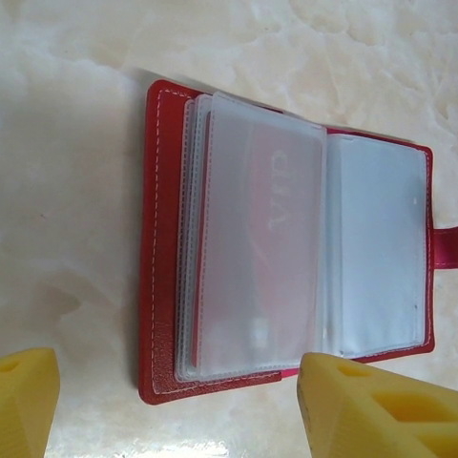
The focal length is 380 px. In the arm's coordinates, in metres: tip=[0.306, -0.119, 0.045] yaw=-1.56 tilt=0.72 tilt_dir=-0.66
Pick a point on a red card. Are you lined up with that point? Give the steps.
Red card: pixel (266, 218)
Going straight down, the gripper lands at: (134, 346)
Error right in the image ≈ 0.046 m
Error up in the image ≈ 0.044 m
Image right, in the arm's axes = (cos(yaw), sin(yaw)) = (cos(-1.56), sin(-1.56)) = (0.011, -1.000)
Image up, in the arm's axes = (-sin(yaw), cos(yaw)) = (1.000, 0.011)
Move = error right * image right + error up * image up = 0.046 * (0.011, -1.000) + 0.044 * (1.000, 0.011) = (0.045, -0.046) m
New position = tip + move = (0.306, -0.119) + (0.045, -0.046) = (0.351, -0.165) m
Length of the move = sqrt(0.045^2 + (-0.046)^2) = 0.064 m
Lined up (within 0.02 m)? 0.064 >= 0.02, so no
